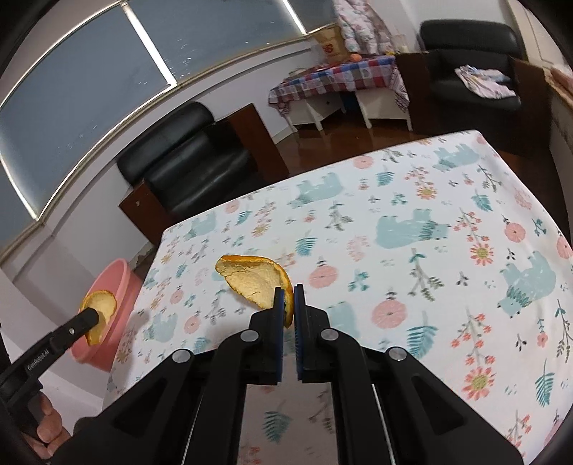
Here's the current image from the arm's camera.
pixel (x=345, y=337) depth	7.5 centimeters
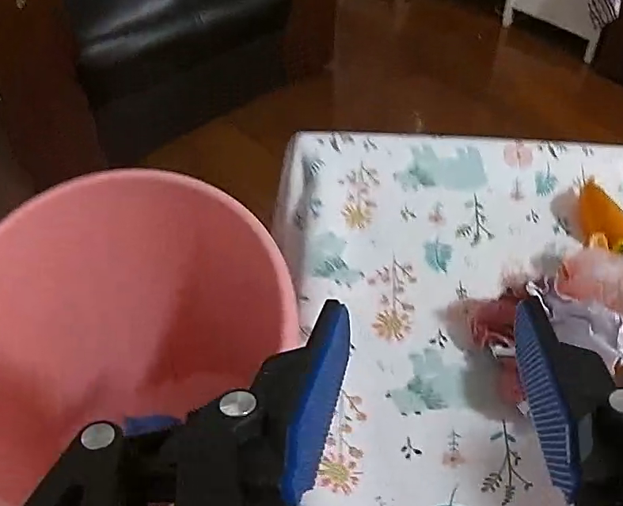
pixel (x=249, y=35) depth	106.5 centimeters
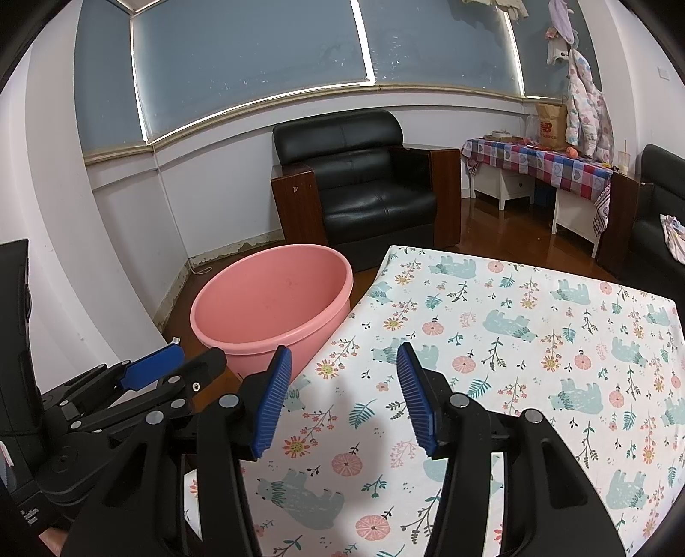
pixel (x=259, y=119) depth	137.2 centimeters
